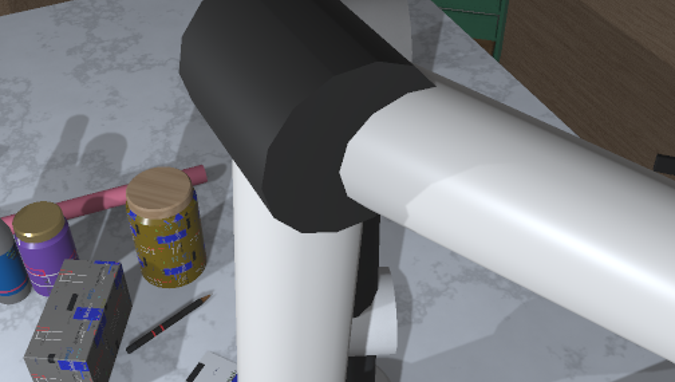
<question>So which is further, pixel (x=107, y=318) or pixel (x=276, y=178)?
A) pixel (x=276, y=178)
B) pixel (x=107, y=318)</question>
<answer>B</answer>
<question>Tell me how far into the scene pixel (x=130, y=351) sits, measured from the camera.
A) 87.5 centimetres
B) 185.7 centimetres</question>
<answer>A</answer>
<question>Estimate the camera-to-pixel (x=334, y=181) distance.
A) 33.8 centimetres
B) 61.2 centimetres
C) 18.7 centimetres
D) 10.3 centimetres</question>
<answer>A</answer>
